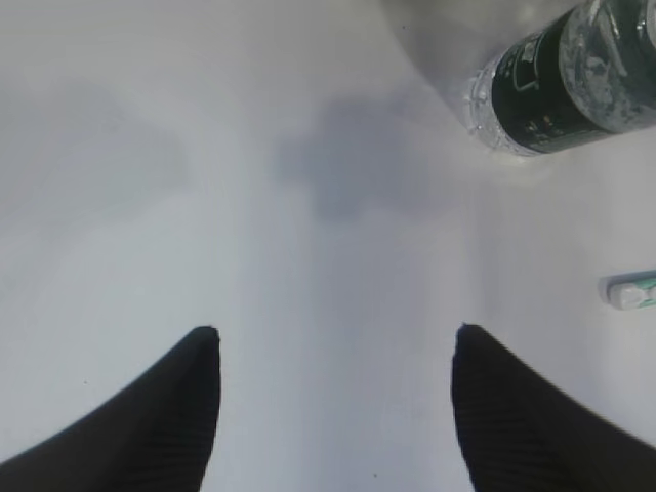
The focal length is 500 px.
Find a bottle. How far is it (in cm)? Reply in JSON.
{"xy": [575, 84], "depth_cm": 20.1}
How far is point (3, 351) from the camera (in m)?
0.24
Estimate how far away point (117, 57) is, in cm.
25.2
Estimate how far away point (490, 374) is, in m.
0.10
